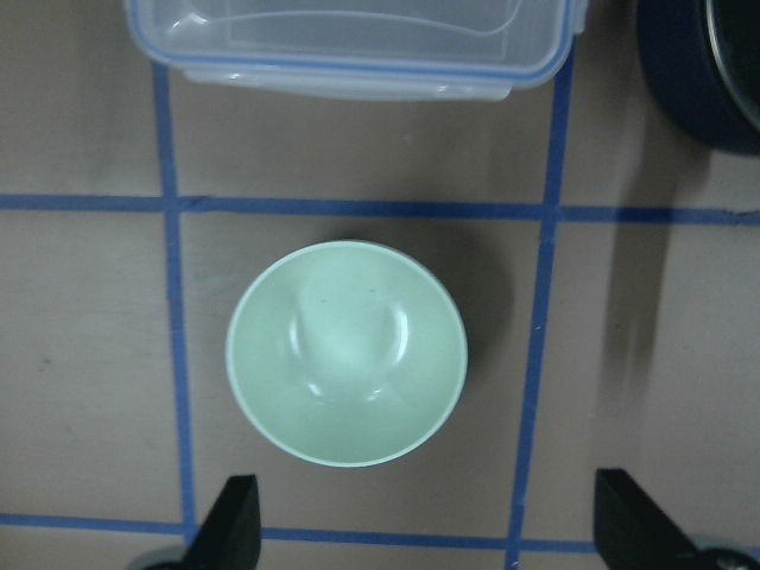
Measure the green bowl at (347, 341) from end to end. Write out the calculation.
Physical span ≈ 13.6 cm
Opposite edges: (226, 353), (466, 353)
Span in pixels = 466 - 226 = 240 px
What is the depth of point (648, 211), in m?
0.33
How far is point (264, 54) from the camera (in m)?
0.32
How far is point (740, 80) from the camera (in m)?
0.25
